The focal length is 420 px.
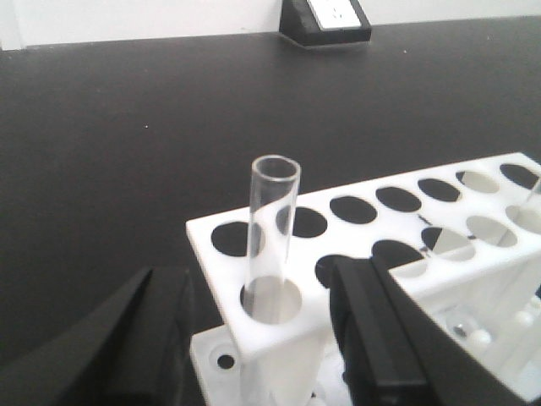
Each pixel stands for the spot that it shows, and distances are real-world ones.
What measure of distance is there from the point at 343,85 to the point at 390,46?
234mm

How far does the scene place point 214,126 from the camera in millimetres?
461

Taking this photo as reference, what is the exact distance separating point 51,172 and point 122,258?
5.04 inches

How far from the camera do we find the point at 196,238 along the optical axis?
0.18 metres

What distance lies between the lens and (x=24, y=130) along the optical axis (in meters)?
0.42

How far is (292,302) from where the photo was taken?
0.530ft

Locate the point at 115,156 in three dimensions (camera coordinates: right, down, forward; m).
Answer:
(-0.137, -0.027, 0.395)

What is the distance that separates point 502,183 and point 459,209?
4.6 cm

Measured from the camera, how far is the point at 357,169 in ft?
1.36

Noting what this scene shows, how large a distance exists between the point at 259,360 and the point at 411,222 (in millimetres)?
99

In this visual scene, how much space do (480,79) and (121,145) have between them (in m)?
0.55

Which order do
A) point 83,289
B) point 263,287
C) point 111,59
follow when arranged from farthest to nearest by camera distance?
1. point 111,59
2. point 83,289
3. point 263,287

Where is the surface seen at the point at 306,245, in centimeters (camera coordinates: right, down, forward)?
(2.0, 2.7, 18.3)

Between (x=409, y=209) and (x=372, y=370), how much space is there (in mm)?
161

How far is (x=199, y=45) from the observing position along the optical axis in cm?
67.0

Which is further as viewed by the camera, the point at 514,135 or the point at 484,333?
the point at 514,135

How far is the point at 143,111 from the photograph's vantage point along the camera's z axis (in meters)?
0.47

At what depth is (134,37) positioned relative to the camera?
661 millimetres

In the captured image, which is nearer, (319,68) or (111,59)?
(111,59)

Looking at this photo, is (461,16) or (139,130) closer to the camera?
(139,130)

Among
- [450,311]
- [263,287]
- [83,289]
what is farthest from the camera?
[83,289]

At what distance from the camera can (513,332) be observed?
0.832ft

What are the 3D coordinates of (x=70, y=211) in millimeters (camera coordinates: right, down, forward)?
(-148, 21, 327)
